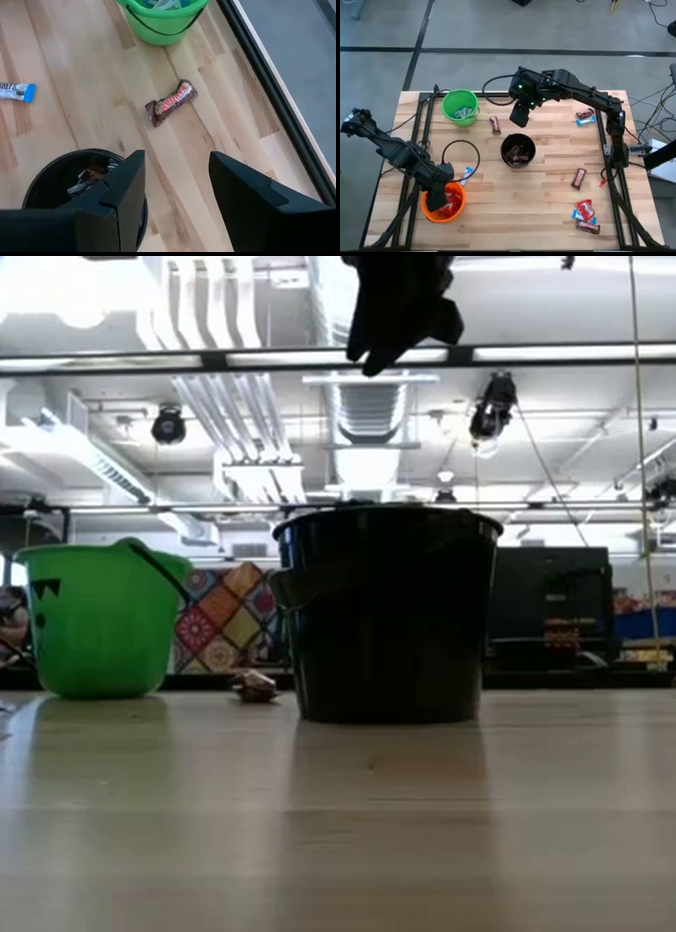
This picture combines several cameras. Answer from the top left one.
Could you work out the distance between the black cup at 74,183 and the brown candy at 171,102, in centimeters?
20.0
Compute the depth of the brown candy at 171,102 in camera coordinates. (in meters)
0.383
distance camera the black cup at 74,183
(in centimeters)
34.5
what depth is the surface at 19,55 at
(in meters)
0.411
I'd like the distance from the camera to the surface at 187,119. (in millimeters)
403
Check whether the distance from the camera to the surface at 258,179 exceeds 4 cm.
Yes
